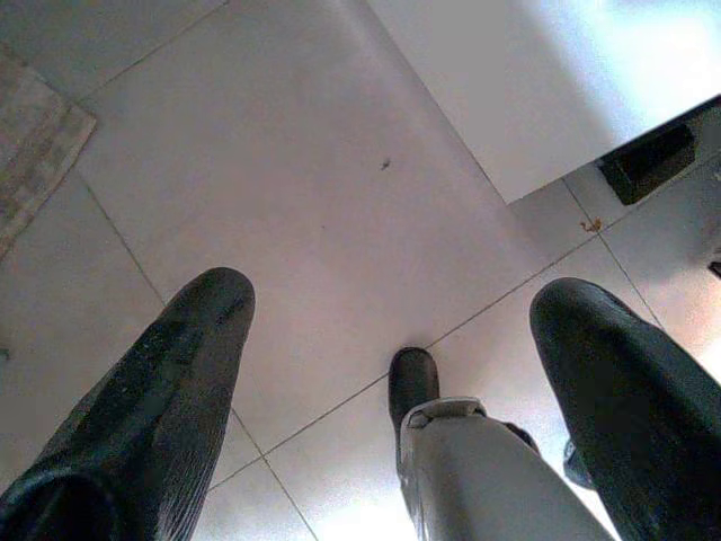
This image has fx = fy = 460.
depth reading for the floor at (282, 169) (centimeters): 64.1
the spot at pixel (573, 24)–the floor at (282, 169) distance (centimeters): 40.9
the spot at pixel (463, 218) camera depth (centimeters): 63.2
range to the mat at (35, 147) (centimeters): 65.7
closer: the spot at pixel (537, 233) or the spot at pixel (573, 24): spot at pixel (573, 24)
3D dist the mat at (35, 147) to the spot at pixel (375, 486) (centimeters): 68.7
